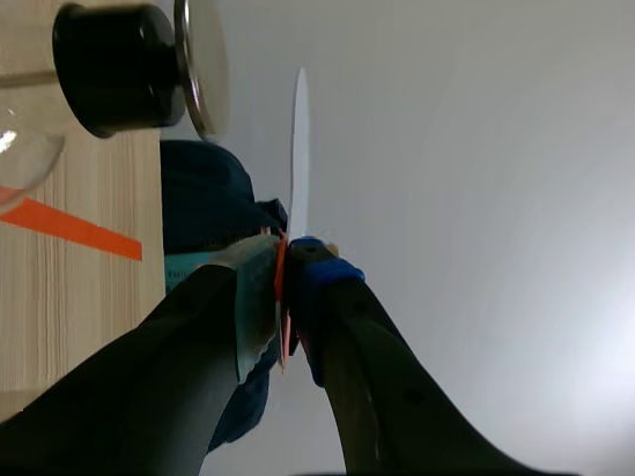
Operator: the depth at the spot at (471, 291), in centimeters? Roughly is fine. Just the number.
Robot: 127
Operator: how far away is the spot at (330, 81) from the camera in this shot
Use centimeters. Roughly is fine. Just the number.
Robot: 94
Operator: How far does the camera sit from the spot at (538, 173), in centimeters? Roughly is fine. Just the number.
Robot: 106
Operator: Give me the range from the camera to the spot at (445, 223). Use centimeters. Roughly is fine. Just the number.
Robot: 114
